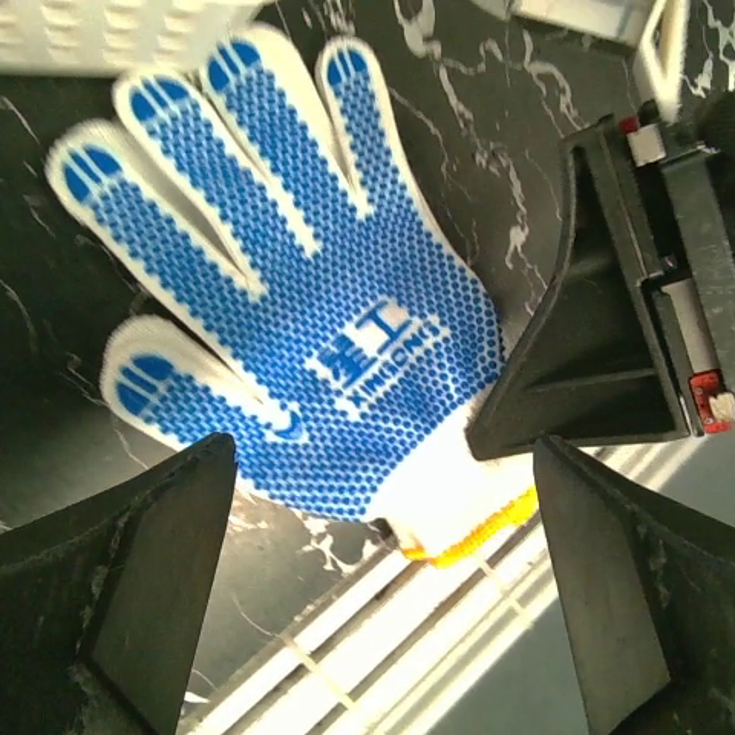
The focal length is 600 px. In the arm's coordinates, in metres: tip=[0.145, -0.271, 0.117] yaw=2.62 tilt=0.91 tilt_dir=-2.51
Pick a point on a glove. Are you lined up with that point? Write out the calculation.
Glove: at (256, 199)
Going straight down, the gripper lands at: (274, 407)
Gap right in the picture ≈ -0.007 m
Gap up in the picture ≈ 0.077 m
Picture right, in the arm's axes = (cos(yaw), sin(yaw)) = (cos(2.62), sin(2.62)) = (-0.867, 0.498)
Picture up, in the arm's axes = (-sin(yaw), cos(yaw)) = (-0.498, -0.867)
Move = gap right × picture right + gap up × picture up = -0.007 × (-0.867, 0.498) + 0.077 × (-0.498, -0.867) = (-0.032, -0.070) m
New position = tip + move = (0.145, -0.271) + (-0.032, -0.070) = (0.113, -0.341) m
Distance to move = √((-0.032)² + (-0.070)²) = 0.077 m
Lined up (within 0.02 m)? 0.077 ≥ 0.02, so no
